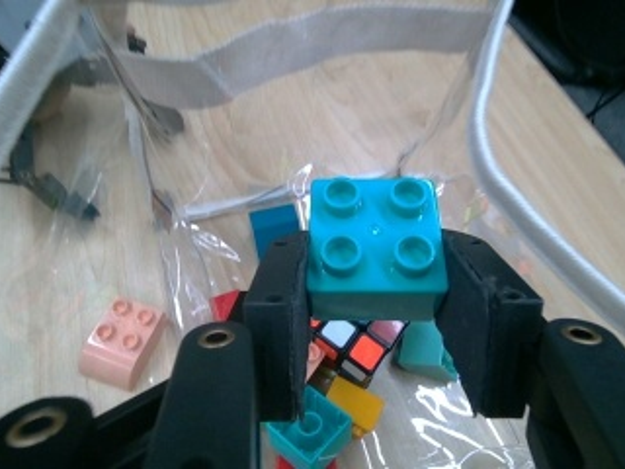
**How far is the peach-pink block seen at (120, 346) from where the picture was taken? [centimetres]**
24.5 centimetres.

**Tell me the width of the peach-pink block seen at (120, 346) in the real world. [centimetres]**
3.4 centimetres.

